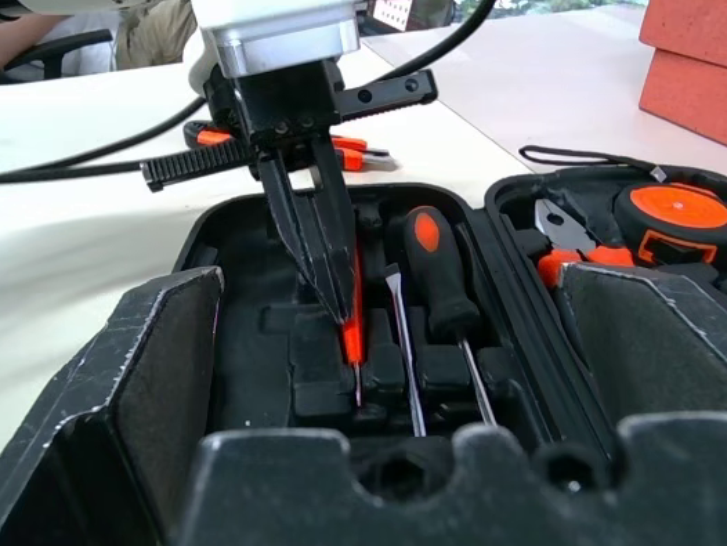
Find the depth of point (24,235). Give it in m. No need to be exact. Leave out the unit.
0.32
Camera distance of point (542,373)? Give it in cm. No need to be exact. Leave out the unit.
20
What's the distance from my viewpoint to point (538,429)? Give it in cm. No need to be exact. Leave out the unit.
18
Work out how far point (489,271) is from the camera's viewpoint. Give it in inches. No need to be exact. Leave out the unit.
9
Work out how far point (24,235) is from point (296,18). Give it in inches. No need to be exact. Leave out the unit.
10
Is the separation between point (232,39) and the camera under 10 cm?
no
